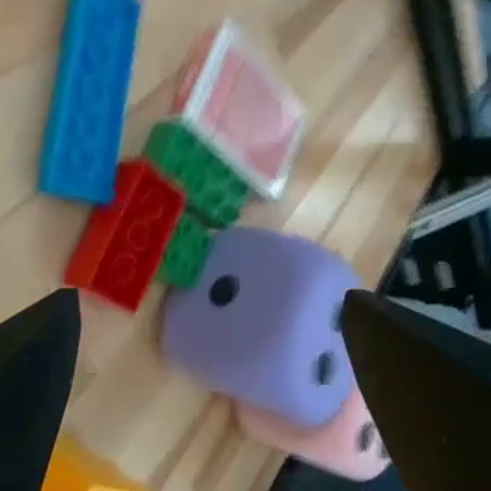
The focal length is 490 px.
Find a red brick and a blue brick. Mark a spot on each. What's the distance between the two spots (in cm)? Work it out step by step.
Red brick: at (126, 232), depth ≈ 21.9 cm
Blue brick: at (90, 85), depth ≈ 21.2 cm
Gap in the image plane ≈ 6.5 cm
Depth gap = 21.9 - 21.2 = 0.7 cm
Total distance = √(gap in the image plane² + depth gap²) = √(6.5² + 0.7²) = 6.5 cm
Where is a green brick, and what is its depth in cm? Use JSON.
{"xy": [196, 190], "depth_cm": 25.0}
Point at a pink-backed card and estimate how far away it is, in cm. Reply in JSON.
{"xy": [240, 105], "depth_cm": 27.1}
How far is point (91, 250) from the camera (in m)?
0.21
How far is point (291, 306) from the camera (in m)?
0.23
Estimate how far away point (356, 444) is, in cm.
26.5
